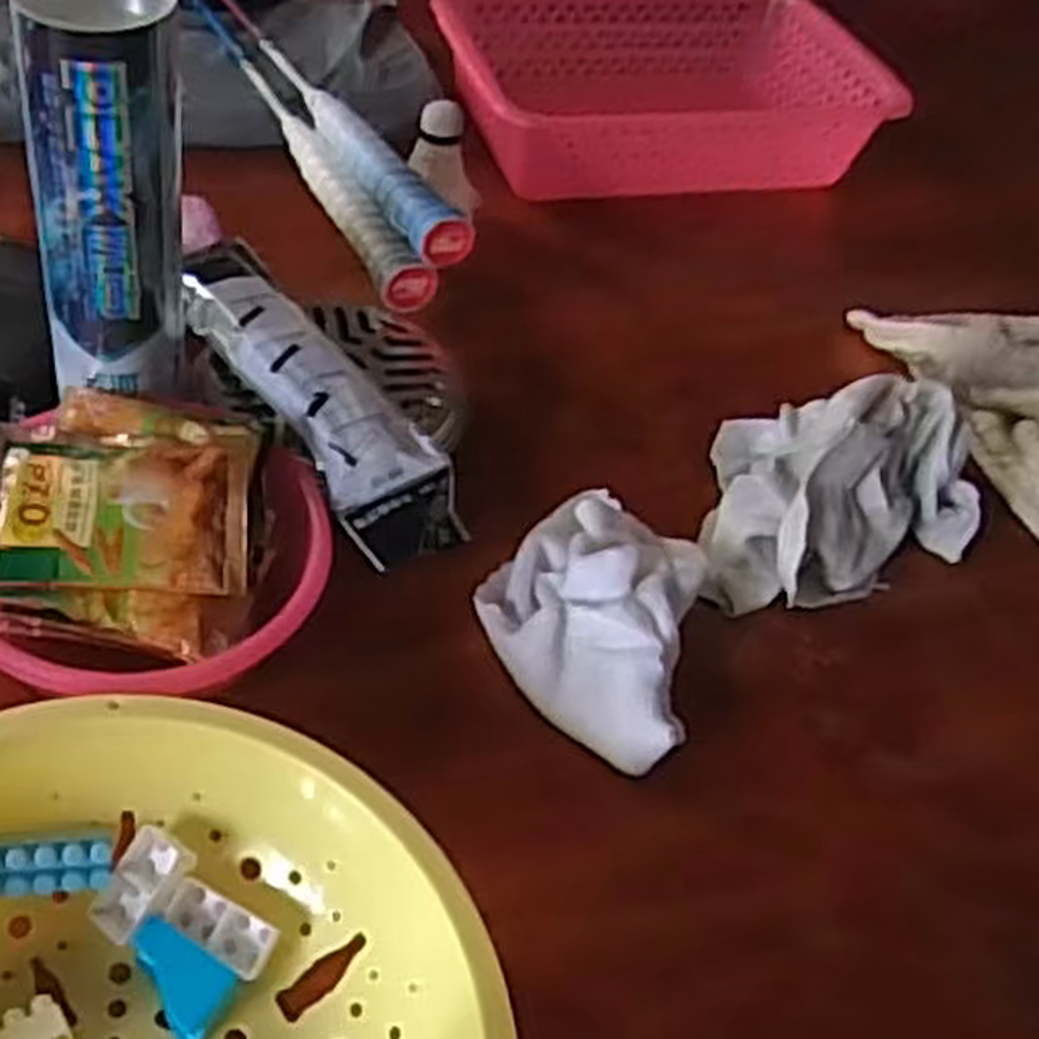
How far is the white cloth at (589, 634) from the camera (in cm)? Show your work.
Edge pixels: (495, 569), (682, 743)
True span: about 11.8 cm
Span in the image = sqrt((682 - 495)^2 + (743 - 569)^2) = 255 px
Focal length: about 1170 px
Depth = focal length * true span / span in the image = 1170 * 11.8 / 255 = 54.1 cm
